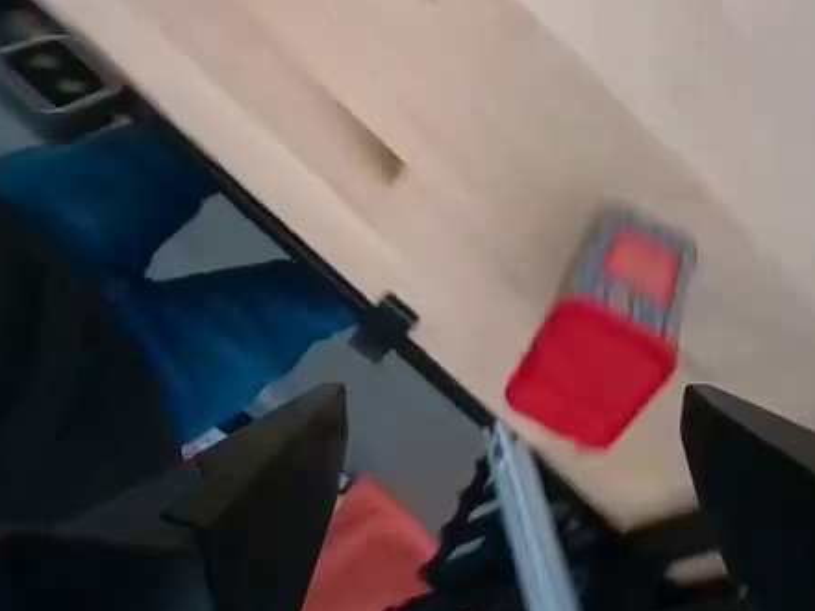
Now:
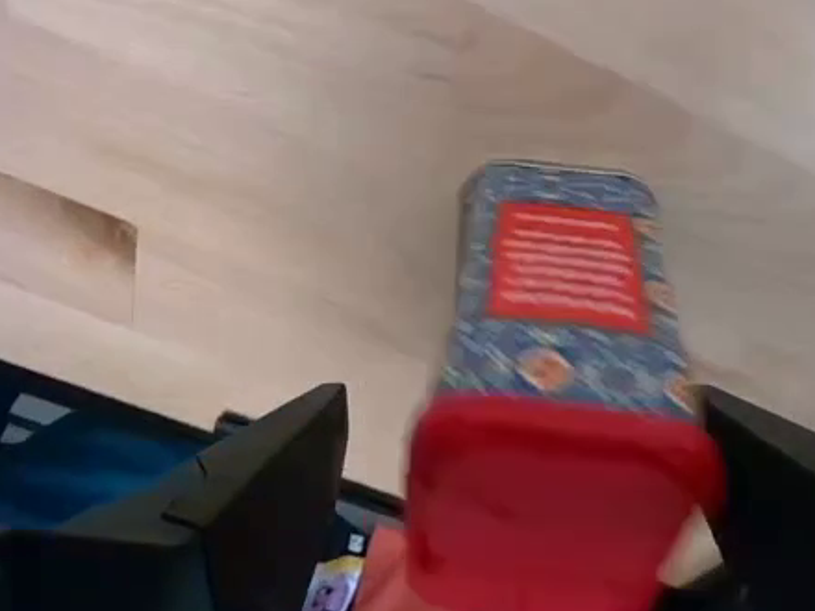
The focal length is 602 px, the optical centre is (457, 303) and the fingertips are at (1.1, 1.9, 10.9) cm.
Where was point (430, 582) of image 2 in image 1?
[523, 386]
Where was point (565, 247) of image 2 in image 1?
[645, 257]
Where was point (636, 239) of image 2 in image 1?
[678, 268]
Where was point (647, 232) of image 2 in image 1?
[685, 267]
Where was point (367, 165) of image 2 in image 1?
[553, 178]
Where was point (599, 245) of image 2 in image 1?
[660, 262]
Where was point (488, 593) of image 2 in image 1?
[548, 399]
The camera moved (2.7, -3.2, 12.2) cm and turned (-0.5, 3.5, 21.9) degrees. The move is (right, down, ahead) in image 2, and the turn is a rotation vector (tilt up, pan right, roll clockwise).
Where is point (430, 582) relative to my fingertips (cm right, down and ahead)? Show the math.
Match in image 1: (523, 386)
Lens distortion: small
Without the rotation = (523, 386) rotated by (0.5, -3.5, -21.9) degrees = (512, 357)
Parallax in y = 357 - 582 = -225 px
Pixels from centre = 357 - 303 = 54 px
Depth = (focal length * move down - pixels from centre * move ahead) / parallax = (602 * (-3.2) - 54 * 12.2) / (-225) = (-1926.4 - 658.8) / (-225) = -2585.2 / (-225) = 11.5 cm
Right of the camera = (x - centre x) * depth / focal length = (430 - 457) * 11.5 / 602 = -0.5 cm
Down from the camera = (y - centre y) * depth / focal length = (582 - 303) * 11.5 / 602 = 5.3 cm
From the fingertips = (right, down, depth) - fingertips = (-0.5, 5.3, 11.5) - (1.1, 1.9, 10.9) = (-1.6, 3.4, 0.6) cm
Between the fingers? no
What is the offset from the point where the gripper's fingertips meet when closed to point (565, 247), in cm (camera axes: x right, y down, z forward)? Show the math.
Match in image 1: (645, 257)
Lens distortion: small
Without the rotation = (645, 257) rotated by (0.5, -3.5, -21.9) degrees = (575, 194)
Parallax in y = 194 - 247 = -53 px
Pixels from centre = 194 - 303 = -109 px
Depth = (focal length * move down - pixels from centre * move ahead) / parallax = (602 * (-3.2) - (-109) * 12.2) / (-53) = (-1926.4 - (-1329.8)) / (-53) = -596.6 / (-53) = 11.3 cm
Right of the camera = (x - centre x) * depth / focal length = (565 - 457) * 11.3 / 602 = 2.0 cm
Down from the camera = (y - centre y) * depth / focal length = (247 - 303) * 11.3 / 602 = -1.1 cm
From the fingertips = (right, down, depth) - fingertips = (2.0, -1.1, 11.3) - (1.1, 1.9, 10.9) = (0.9, -3.0, 0.4) cm
Between the fingers? no
